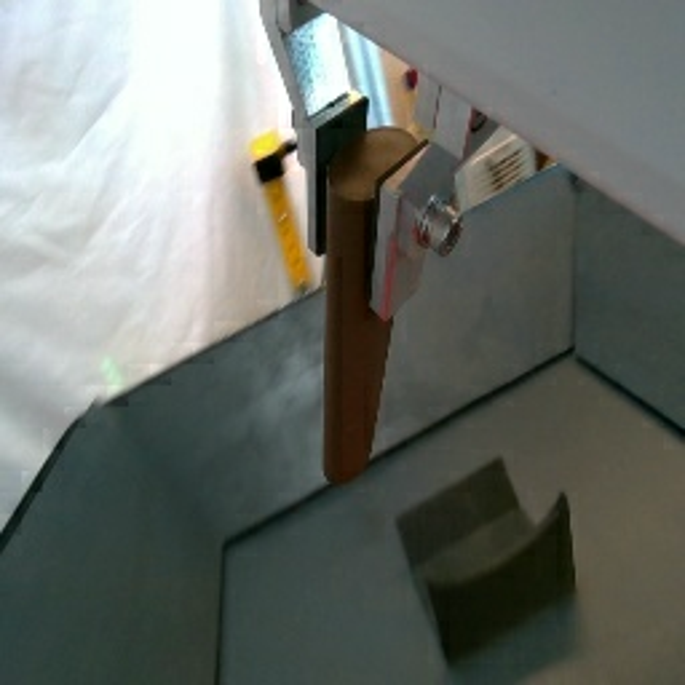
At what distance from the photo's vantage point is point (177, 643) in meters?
0.401

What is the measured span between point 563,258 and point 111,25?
67.8 cm

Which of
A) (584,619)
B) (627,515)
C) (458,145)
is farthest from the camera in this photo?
(627,515)

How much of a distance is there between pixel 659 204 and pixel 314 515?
19.60 inches

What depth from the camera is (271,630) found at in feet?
1.395

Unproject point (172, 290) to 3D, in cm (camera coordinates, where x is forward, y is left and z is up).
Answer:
(64.4, 24.9, 6.4)

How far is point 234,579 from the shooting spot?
49.2cm

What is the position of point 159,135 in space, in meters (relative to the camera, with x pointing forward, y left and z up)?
(0.600, 0.253, 0.228)

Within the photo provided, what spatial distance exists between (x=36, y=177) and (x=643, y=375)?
79.9 cm

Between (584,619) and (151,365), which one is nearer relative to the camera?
(584,619)

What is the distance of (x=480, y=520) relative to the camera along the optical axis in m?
0.416

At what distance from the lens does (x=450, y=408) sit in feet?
1.821

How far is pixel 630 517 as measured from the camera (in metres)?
0.374

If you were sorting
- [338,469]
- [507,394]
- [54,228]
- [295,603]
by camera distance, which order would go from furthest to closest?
[54,228]
[507,394]
[295,603]
[338,469]

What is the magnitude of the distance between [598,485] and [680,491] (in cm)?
6.3

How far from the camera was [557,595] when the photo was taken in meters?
0.349

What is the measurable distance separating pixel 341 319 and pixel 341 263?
20mm

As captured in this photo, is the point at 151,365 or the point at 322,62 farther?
the point at 151,365

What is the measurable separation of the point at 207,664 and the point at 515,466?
1.163 ft

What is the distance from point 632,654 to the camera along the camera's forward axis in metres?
0.303

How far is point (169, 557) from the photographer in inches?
18.37

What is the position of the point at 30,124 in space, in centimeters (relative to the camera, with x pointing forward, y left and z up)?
(57.0, 41.7, 22.8)

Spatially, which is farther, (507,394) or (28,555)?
(507,394)
